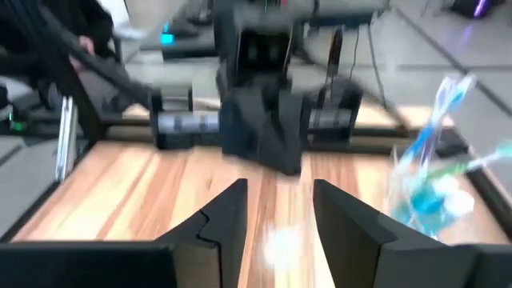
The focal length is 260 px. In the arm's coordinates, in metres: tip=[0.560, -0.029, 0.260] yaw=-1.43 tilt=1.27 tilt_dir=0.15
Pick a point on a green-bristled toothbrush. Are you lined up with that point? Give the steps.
Green-bristled toothbrush: pixel (458, 168)
Going straight down, the gripper lands: below the picture
Offset right in the picture: about 0.253 m
Offset up in the picture: about 0.177 m
Picture right, in the arm's axes = (cos(yaw), sin(yaw)) = (cos(-1.43), sin(-1.43)) = (0.140, -0.990)
Picture up, in the arm's axes = (-sin(yaw), cos(yaw)) = (0.990, 0.140)
Move = offset right * picture right + offset up * picture up = 0.253 * (0.140, -0.990) + 0.177 * (0.990, 0.140) = (0.211, -0.226) m
Goal = tip + move = (0.560, -0.029) + (0.211, -0.226) = (0.771, -0.255) m
Distance to move = sqrt(0.211^2 + (-0.226)^2) = 0.309 m
Lined up (within 0.02 m)? 0.309 >= 0.02, so no
